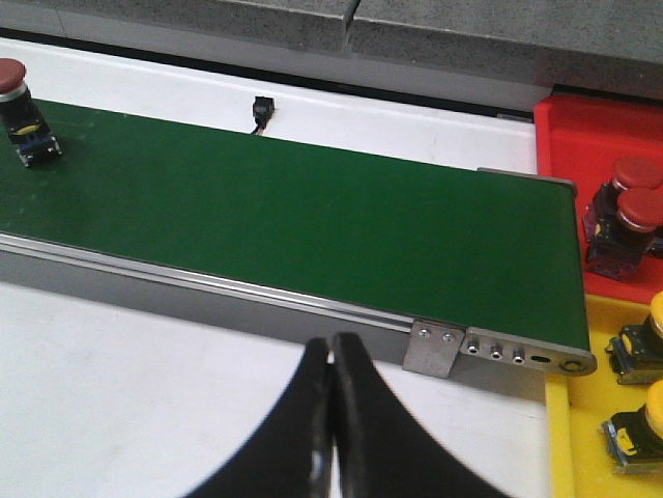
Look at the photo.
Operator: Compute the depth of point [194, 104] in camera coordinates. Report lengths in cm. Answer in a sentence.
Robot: In this image, the depth of point [194, 104] is roughly 58.1 cm.
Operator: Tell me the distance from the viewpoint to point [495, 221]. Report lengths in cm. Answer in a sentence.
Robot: The distance from the camera to point [495, 221] is 38.3 cm.
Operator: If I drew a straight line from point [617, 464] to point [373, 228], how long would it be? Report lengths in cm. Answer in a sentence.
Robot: The distance separating point [617, 464] and point [373, 228] is roughly 21.8 cm.
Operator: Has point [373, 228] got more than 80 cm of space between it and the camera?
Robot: no
